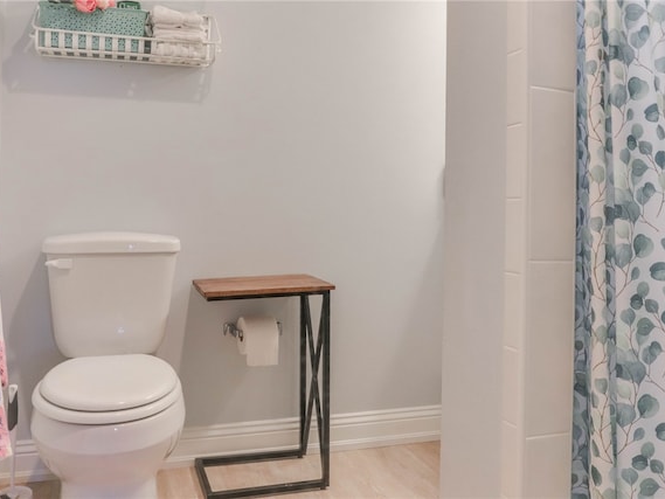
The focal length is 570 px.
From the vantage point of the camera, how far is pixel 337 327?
8.43 feet

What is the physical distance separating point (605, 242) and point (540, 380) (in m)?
0.25

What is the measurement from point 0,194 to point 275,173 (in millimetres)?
1047

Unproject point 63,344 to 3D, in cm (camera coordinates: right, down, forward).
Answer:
(-97, 34, 208)

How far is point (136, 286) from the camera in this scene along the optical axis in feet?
6.93

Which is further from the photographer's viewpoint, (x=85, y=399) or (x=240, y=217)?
(x=240, y=217)

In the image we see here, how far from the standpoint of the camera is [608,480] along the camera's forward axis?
0.91m

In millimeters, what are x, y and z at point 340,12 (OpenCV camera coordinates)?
(36, -1043, 2519)

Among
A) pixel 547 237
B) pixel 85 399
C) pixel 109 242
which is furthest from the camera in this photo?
pixel 109 242

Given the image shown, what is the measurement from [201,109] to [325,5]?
2.36 ft

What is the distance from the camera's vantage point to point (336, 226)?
2.55 m

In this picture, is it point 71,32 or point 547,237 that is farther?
point 71,32

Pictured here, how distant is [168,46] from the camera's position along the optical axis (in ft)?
7.17

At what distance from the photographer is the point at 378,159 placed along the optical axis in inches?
103

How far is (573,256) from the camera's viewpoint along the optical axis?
0.95 metres

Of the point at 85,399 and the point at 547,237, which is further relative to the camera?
the point at 85,399

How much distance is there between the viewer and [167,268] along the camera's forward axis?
2.15 m

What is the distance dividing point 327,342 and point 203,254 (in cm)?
65

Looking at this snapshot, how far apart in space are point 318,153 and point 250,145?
0.99 feet

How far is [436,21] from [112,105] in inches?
58.6

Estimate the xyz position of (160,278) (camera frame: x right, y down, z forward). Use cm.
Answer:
(-64, 11, 214)

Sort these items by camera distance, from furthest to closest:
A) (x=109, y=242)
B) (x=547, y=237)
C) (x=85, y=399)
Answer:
(x=109, y=242), (x=85, y=399), (x=547, y=237)

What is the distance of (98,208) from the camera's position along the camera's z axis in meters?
2.25
